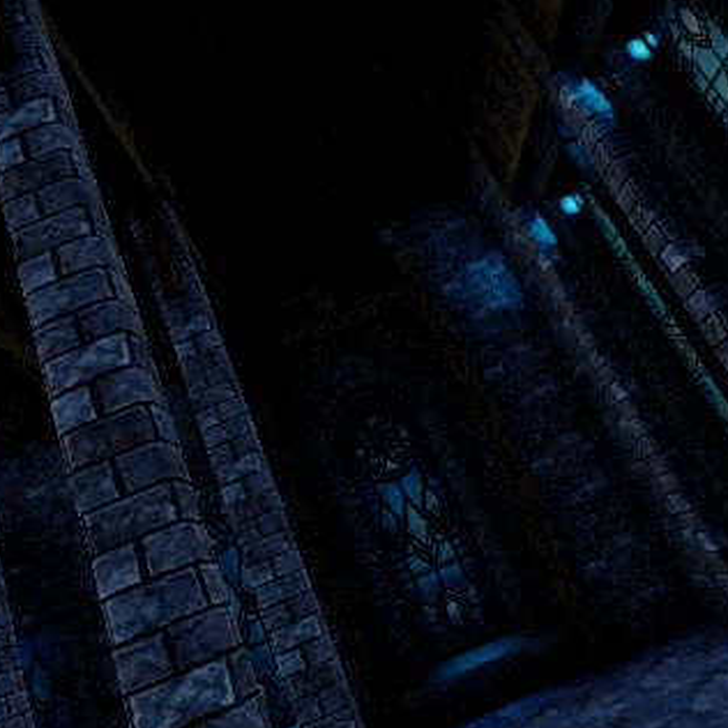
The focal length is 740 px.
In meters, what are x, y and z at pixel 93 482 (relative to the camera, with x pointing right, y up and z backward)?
(-1.32, -0.56, -3.53)

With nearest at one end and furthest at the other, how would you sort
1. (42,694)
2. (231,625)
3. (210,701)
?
1. (210,701)
2. (231,625)
3. (42,694)

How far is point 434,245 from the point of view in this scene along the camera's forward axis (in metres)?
12.1

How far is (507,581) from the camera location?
415 inches

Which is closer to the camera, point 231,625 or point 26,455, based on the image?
point 231,625

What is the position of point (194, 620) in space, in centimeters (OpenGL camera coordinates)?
(-77, -113, -336)

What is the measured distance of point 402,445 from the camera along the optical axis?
11.7 m

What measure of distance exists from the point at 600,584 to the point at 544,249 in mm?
4600

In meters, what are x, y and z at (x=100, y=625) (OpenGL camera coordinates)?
(-3.86, -3.73, -10.80)

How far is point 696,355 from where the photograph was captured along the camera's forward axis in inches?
304

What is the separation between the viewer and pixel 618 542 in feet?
35.5

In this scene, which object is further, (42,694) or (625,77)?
(42,694)

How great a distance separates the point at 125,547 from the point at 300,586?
4019 millimetres

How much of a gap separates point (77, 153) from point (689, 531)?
8.38 meters

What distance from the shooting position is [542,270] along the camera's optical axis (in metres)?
10.4

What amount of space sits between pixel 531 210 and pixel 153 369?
752 centimetres

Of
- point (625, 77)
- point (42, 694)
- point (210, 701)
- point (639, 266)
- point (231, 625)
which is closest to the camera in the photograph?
point (210, 701)

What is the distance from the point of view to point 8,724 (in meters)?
7.05

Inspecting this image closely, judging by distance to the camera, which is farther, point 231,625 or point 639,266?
point 639,266

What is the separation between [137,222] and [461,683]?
7111 millimetres

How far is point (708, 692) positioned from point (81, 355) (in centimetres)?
670

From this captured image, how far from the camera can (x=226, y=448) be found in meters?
7.60

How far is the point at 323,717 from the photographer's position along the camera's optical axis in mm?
6931
